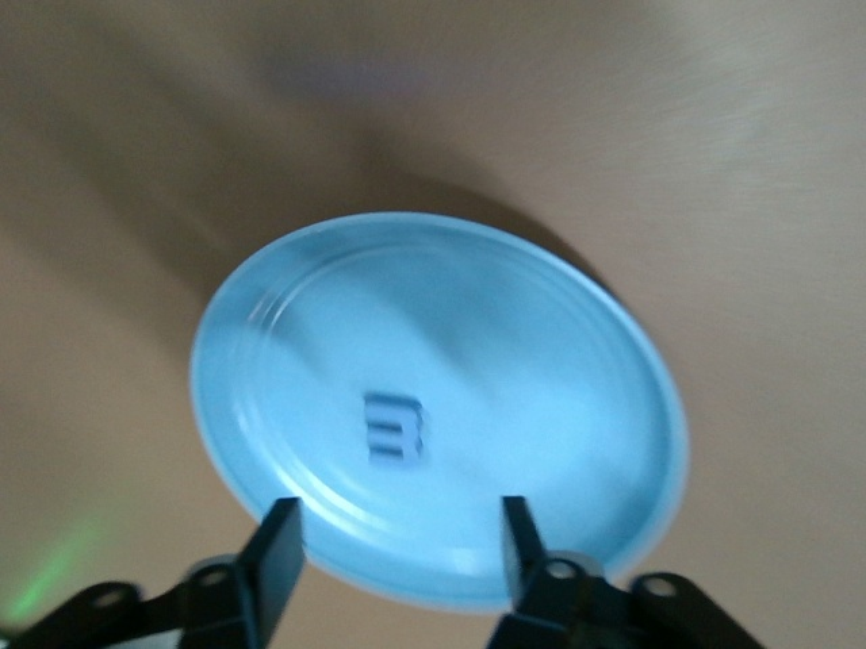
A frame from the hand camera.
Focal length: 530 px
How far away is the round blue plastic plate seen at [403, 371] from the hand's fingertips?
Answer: around 0.066 m
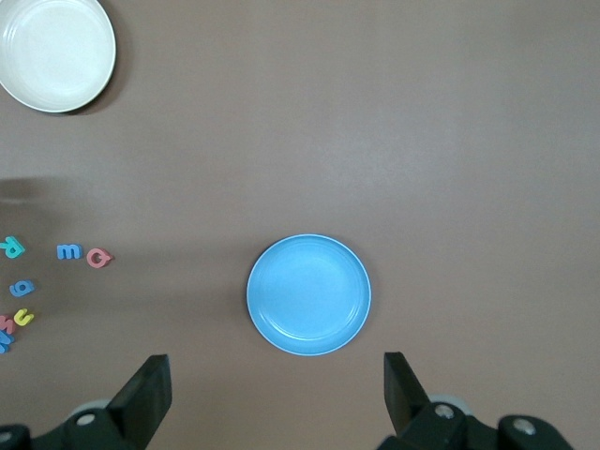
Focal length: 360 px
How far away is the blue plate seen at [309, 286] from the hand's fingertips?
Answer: around 0.430 m
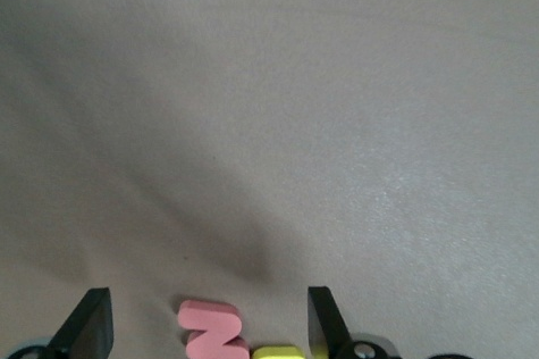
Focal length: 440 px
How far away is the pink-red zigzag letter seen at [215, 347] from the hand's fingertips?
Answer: around 0.025 m
